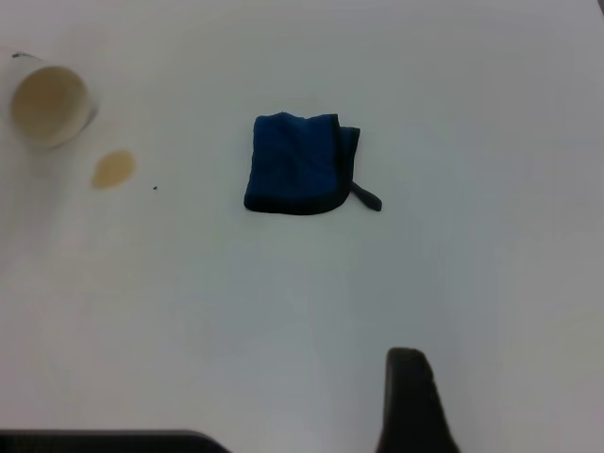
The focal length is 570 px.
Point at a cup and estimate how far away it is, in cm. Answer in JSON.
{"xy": [47, 101], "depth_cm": 62.7}
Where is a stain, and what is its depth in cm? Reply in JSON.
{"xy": [116, 167], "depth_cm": 61.6}
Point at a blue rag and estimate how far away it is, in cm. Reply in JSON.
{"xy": [303, 159], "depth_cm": 59.1}
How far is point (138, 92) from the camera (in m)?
0.68
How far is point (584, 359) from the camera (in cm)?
47.6
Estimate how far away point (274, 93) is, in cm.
66.3
